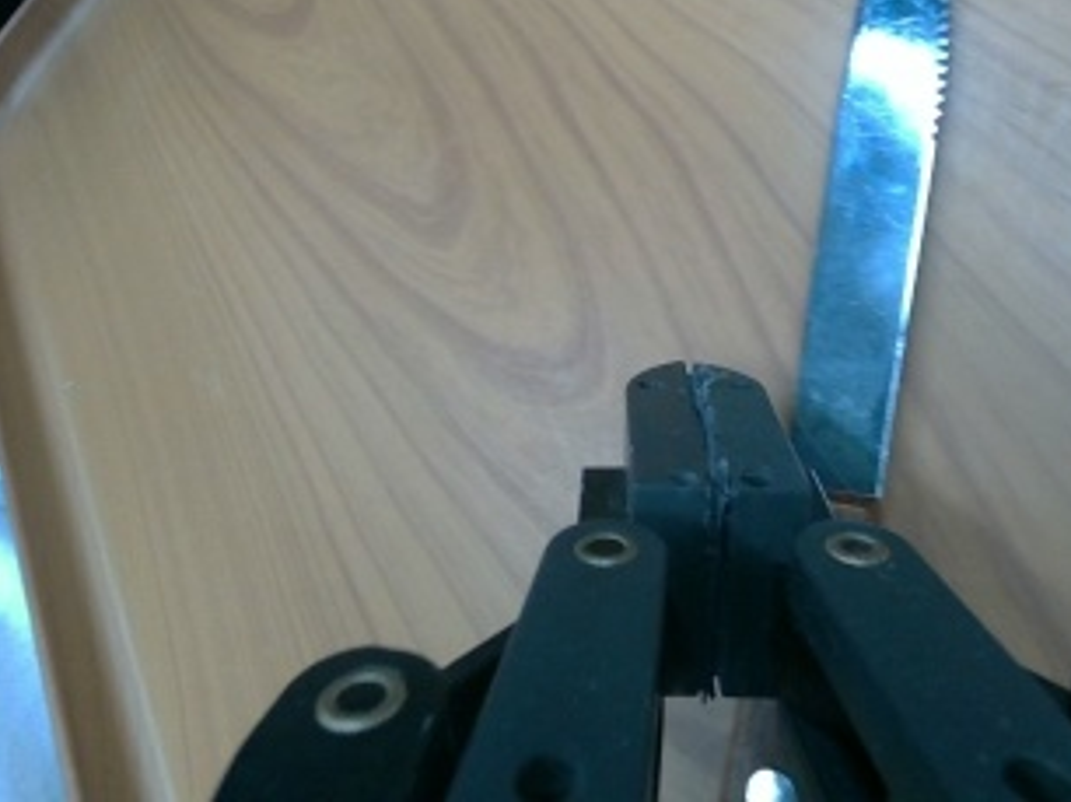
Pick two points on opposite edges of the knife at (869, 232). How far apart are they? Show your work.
True size ≈ 1.5 cm
Endpoints: (819, 225), (920, 240)
Apparent size = √((920 - 819)² + (240 - 225)²) = 102 px
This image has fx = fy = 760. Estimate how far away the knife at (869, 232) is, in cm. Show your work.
Distance = focal length × true size / apparent size = 760 × 1.5 / 102 = 11.2 cm
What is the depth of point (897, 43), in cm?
12.0
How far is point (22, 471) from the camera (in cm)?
18.4
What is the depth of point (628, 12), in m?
0.15
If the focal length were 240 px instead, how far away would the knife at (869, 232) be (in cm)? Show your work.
Distance = focal length × true size / apparent size = 240 × 1.5 / 102 = 3.5 cm
